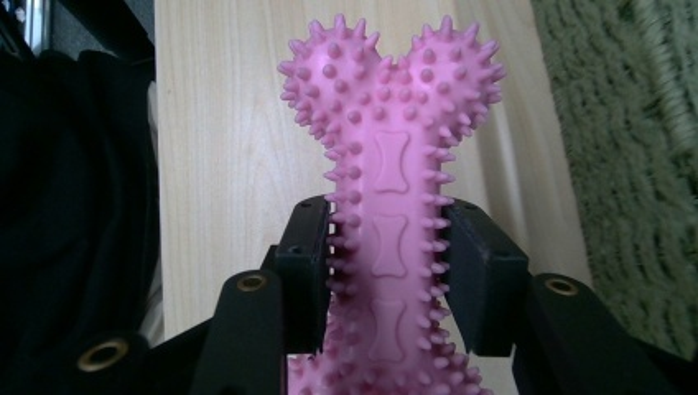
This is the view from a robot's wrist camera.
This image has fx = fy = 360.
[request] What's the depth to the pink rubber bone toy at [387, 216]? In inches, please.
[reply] I'd estimate 3.0 inches.
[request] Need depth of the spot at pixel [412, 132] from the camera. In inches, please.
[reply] About 3.1 inches.
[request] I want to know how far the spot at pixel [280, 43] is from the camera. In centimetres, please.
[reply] About 22.9 centimetres.
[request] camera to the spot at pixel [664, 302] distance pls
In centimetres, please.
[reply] It's about 13.5 centimetres away.
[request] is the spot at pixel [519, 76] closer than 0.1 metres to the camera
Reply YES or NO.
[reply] NO
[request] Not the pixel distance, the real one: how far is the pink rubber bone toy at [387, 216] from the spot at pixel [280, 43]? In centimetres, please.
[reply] Around 19.1 centimetres.
